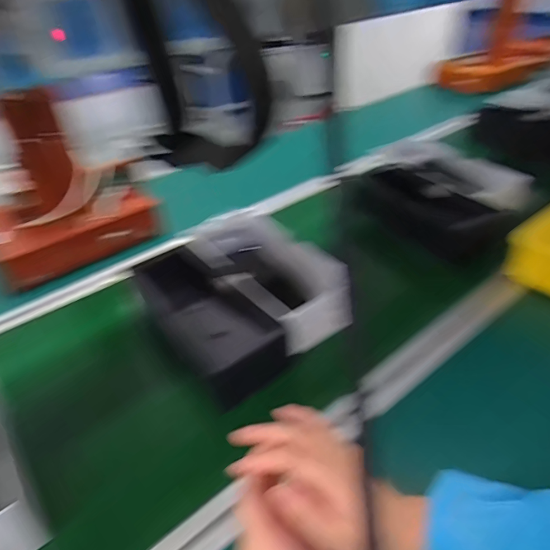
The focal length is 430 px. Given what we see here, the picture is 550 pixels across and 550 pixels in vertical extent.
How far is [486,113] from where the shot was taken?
1106 millimetres

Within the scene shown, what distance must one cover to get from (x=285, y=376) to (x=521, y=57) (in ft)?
4.752

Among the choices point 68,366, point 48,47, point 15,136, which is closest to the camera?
point 48,47

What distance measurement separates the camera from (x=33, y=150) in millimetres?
659

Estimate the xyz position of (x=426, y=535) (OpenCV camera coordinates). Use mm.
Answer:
(116, 198, 326)

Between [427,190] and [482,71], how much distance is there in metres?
0.839

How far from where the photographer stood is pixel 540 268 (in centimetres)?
57.6

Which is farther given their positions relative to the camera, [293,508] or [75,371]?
[75,371]

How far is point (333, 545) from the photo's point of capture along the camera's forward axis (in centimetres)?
32.0

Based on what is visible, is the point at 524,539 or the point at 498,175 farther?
the point at 498,175

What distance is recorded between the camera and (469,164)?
0.824 meters

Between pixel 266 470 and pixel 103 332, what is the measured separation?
56.2cm

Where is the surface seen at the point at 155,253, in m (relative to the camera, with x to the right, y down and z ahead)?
(-0.181, -0.032, 0.646)

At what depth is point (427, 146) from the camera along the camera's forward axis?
901 mm

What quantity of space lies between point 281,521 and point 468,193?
61.6 cm

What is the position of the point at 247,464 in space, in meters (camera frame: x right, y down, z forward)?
(-0.021, 0.145, 0.327)

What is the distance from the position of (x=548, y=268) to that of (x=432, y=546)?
40.5cm

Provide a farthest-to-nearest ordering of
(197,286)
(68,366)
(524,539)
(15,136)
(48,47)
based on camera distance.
(68,366)
(15,136)
(197,286)
(524,539)
(48,47)

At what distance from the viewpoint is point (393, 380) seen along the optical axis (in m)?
0.643

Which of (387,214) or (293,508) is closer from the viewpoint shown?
(293,508)

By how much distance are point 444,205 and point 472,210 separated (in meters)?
0.046

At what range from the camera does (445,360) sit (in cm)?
58.1

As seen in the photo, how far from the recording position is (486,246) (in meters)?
0.691
